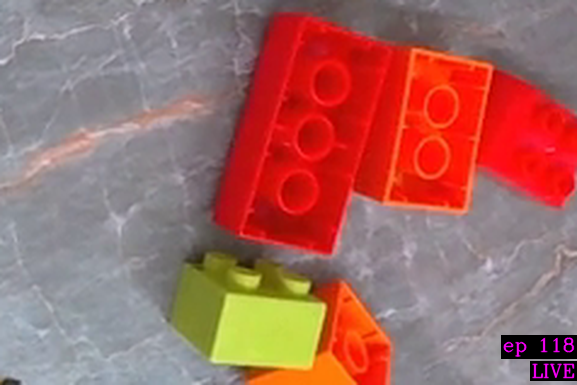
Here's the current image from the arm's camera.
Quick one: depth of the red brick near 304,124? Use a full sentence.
The distance from the camera to the red brick near 304,124 is 27.4 centimetres.

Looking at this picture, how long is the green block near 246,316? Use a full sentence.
The longest measurement of the green block near 246,316 is around 4.3 centimetres.

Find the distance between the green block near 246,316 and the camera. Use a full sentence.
From the viewpoint of this photo, the green block near 246,316 is 25.3 centimetres away.

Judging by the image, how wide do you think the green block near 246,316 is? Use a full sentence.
Measured across, the green block near 246,316 comes to 2.7 centimetres.

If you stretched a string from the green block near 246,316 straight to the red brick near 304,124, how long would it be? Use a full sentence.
distance from the green block near 246,316 to the red brick near 304,124 is roughly 5.6 centimetres

